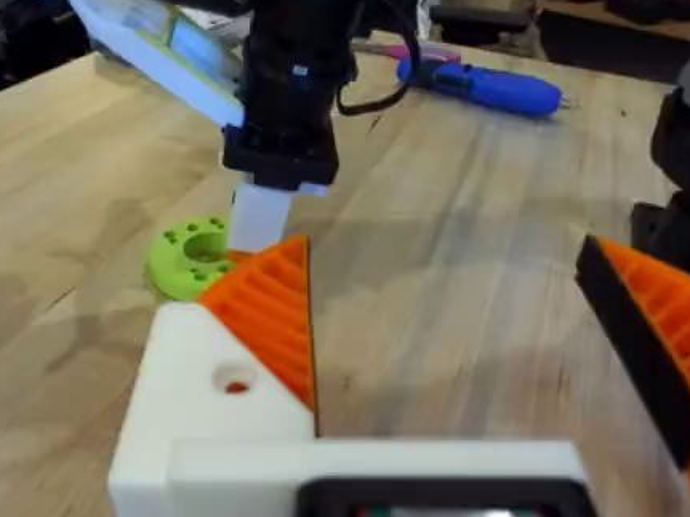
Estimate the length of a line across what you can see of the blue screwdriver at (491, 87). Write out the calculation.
Actual size ≈ 17.9 cm
Opposite edges: (420, 70), (561, 104)
Size in the image = √((561 − 420)² + (104 − 70)²) = 145 px
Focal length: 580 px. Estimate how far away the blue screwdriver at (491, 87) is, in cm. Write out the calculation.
Depth = focal length × actual size / size in the image = 580 × 17.9 / 145 = 71.6 cm
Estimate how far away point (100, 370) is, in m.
0.367
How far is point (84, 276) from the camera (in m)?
0.438
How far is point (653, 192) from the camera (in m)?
0.593
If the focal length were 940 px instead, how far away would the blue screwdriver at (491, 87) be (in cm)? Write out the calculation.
Depth = focal length × actual size / size in the image = 940 × 17.9 / 145 = 116.0 cm
